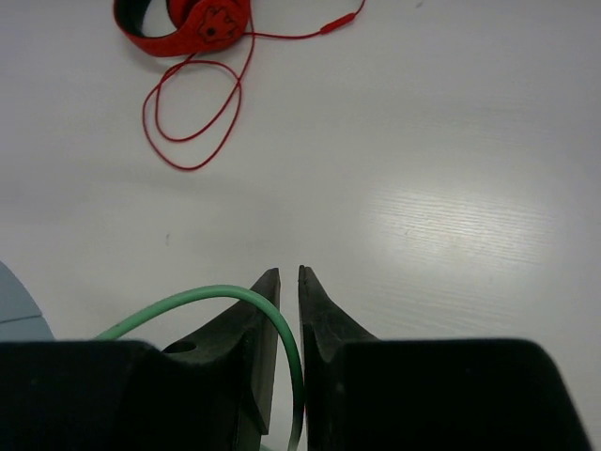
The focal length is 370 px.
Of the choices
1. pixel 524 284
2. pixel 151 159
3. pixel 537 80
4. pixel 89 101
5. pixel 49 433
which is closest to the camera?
pixel 49 433

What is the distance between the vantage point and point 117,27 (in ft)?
1.611

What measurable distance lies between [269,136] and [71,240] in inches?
10.07

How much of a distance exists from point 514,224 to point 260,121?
27.7cm

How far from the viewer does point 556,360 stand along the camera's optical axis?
0.991ft

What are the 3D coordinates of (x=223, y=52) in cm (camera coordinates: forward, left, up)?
(44.6, 9.5, 21.3)

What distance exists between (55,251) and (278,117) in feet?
0.973

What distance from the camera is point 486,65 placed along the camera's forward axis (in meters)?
0.379

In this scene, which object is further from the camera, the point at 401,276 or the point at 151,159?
the point at 151,159

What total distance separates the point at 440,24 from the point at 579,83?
0.150 metres

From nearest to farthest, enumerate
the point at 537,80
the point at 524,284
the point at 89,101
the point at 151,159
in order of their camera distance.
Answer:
1. the point at 524,284
2. the point at 537,80
3. the point at 151,159
4. the point at 89,101

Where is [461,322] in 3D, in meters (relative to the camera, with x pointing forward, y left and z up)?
(0.323, -0.140, -0.083)

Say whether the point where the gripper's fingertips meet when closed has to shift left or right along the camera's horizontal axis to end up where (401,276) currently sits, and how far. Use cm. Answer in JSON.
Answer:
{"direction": "right", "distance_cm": 9.7}

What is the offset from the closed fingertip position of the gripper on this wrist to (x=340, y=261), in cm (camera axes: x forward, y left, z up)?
(20.8, -4.2, -1.3)

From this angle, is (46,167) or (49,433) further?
(46,167)

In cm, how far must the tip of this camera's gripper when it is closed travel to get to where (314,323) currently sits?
6.2

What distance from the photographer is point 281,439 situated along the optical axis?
0.328 m

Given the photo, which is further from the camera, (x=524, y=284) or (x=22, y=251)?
(x=22, y=251)

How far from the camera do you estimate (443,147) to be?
1.200 ft

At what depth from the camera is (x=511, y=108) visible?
363mm

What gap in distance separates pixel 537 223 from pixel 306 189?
217 mm

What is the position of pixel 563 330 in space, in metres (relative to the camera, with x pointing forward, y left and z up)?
(0.306, -0.219, -0.085)

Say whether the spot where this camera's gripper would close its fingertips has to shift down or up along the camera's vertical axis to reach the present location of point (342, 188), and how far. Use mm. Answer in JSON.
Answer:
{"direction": "up", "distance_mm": 59}

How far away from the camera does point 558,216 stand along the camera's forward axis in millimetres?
330

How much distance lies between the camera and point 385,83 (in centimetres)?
39.6

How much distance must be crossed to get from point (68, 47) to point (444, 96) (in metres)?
0.493

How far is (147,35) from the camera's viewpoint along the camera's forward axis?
1.561 ft
